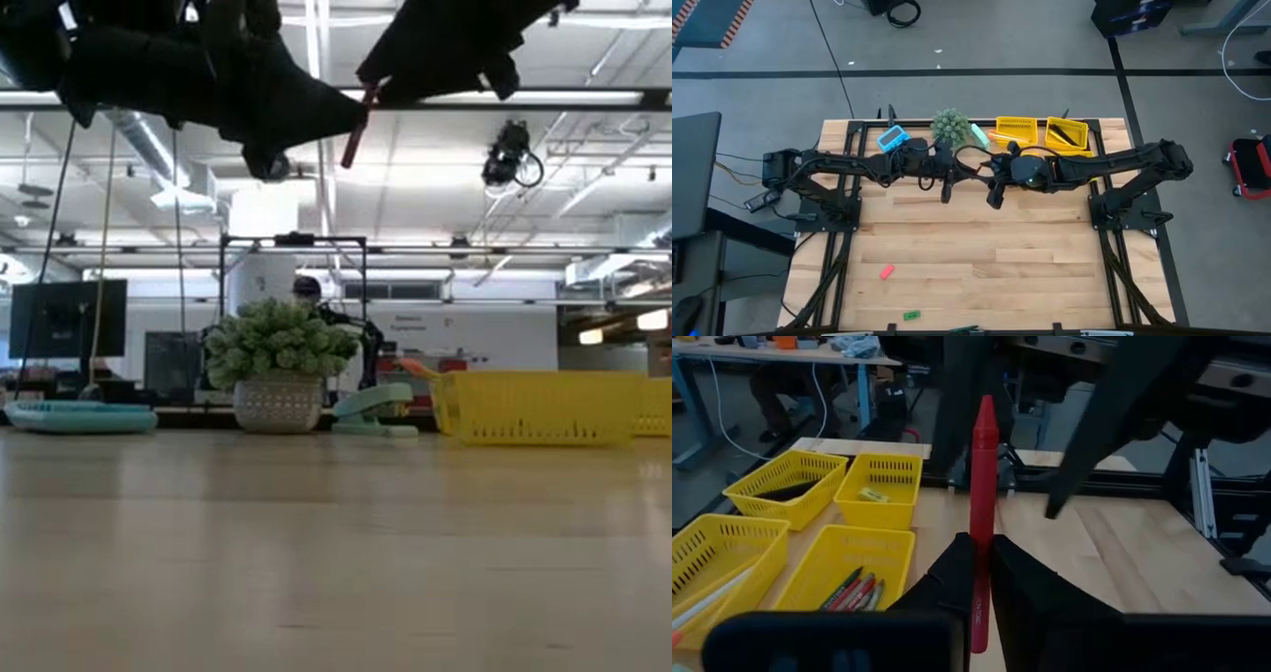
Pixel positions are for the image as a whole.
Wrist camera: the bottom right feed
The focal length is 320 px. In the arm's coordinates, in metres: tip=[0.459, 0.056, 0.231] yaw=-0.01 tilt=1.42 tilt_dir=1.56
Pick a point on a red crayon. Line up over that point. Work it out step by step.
Red crayon: at (981, 515)
Going straight down, the gripper lands at: (987, 552)
Offset right in the image ≈ -0.004 m
Offset up in the image ≈ -0.001 m
Image right, in the arm's axes = (cos(yaw), sin(yaw)) = (cos(-0.01), sin(-0.01)) = (1.000, -0.010)
Image up, in the arm's axes = (-sin(yaw), cos(yaw)) = (0.010, 1.000)
Move = offset right × image right + offset up × image up = -0.004 × (1.000, -0.010) + (-0.001) × (0.010, 1.000) = (-0.004, -0.001) m
Goal = tip + move = (0.459, 0.056) + (-0.004, -0.001) = (0.455, 0.055) m
Distance to move = √((-0.004)² + (-0.001)²) = 0.004 m
Lined up already (within 0.02 m)? 0.004 < 0.02, so yes
